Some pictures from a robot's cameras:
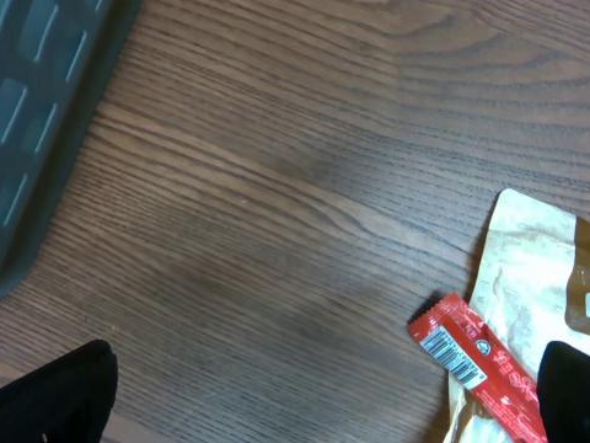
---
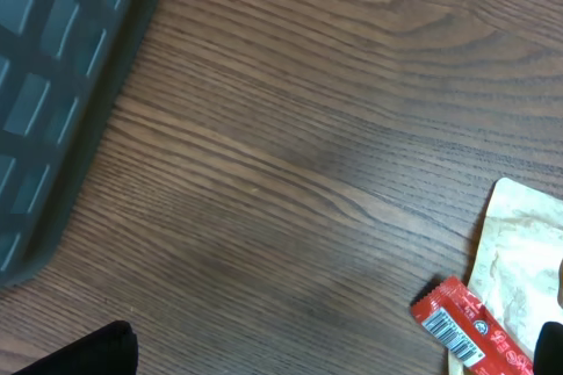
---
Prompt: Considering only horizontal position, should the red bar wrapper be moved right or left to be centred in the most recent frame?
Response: left

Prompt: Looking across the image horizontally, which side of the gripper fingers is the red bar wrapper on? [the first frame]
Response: right

